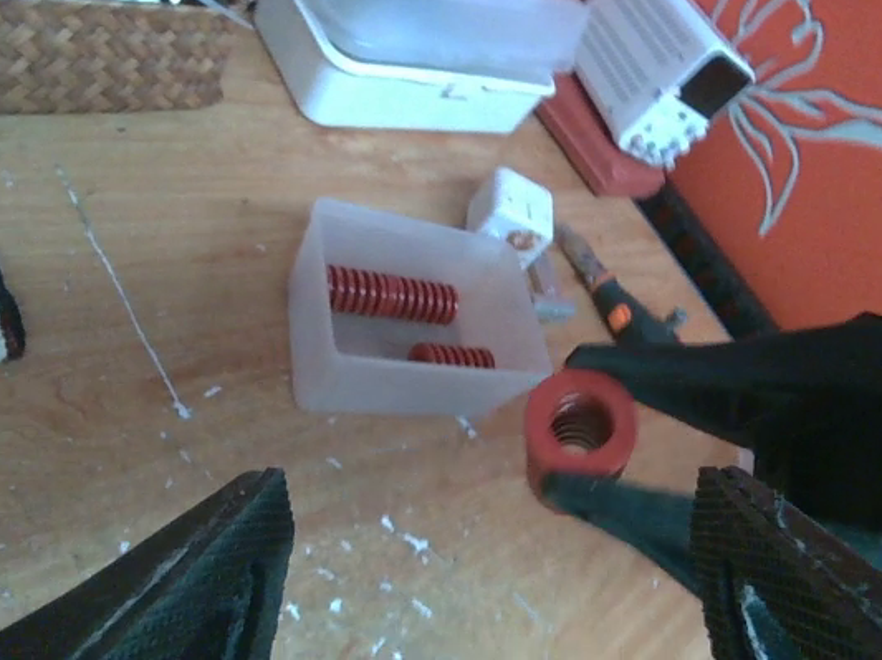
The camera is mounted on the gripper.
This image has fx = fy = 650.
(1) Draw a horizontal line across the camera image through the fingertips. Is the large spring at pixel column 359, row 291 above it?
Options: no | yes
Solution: yes
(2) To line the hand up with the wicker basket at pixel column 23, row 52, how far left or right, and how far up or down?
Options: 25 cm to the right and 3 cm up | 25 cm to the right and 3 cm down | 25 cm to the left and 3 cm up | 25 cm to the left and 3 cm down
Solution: 25 cm to the left and 3 cm up
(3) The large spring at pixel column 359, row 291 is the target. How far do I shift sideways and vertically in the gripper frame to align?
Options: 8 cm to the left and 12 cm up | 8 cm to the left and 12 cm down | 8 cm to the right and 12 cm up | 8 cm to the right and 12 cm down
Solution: 8 cm to the left and 12 cm down
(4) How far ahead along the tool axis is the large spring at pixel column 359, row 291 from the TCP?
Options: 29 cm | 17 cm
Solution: 29 cm
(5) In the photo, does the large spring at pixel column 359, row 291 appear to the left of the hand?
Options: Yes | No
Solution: Yes
